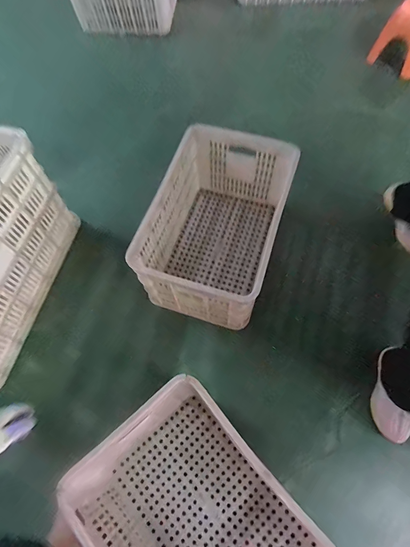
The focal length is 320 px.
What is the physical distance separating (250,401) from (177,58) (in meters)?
1.98

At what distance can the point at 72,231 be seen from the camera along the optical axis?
119.7 cm

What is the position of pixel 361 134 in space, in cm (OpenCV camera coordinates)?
(73.2, -64.8, 150.8)

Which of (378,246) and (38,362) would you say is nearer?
(38,362)

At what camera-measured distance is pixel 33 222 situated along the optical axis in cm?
98.8

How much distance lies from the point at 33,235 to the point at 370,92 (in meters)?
1.86

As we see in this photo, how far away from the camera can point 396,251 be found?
1185 millimetres

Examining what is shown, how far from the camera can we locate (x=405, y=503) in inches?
33.34

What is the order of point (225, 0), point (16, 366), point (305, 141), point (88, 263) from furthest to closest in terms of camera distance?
point (225, 0) > point (305, 141) > point (88, 263) > point (16, 366)

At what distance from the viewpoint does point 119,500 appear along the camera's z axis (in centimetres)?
80.0

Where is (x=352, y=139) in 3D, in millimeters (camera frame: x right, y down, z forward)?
(686, -622, 1503)

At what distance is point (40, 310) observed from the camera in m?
1.11

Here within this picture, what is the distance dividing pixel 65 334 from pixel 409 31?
1971 millimetres

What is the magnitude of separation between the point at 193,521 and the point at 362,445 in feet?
1.71

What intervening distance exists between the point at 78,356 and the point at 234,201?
2.694 ft

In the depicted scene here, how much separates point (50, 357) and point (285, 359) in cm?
81.6

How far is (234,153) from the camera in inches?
43.37

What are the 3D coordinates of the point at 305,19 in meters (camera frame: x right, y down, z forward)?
(0.622, -1.575, 2.025)

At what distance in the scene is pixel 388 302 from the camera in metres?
0.98

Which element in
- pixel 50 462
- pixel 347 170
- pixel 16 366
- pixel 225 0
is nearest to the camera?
pixel 50 462

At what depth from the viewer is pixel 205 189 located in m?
1.27

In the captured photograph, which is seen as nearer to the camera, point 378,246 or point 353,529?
point 353,529
